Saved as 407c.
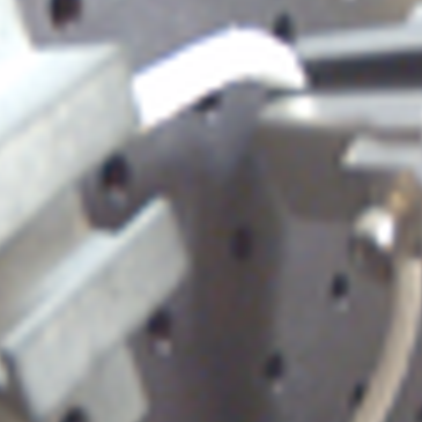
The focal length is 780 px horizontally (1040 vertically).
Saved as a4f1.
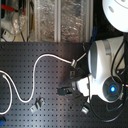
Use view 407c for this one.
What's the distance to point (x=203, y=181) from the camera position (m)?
0.152 meters
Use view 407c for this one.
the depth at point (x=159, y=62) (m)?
0.142 meters
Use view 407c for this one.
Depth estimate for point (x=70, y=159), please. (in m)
0.097 meters
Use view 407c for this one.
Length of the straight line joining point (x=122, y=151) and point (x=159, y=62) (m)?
0.015 meters
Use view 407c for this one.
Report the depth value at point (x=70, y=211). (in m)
0.128 meters
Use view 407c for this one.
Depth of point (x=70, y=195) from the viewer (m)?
0.128 meters
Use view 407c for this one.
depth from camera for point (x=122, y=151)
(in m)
0.138 meters
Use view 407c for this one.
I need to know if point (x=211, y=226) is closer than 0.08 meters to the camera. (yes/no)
No
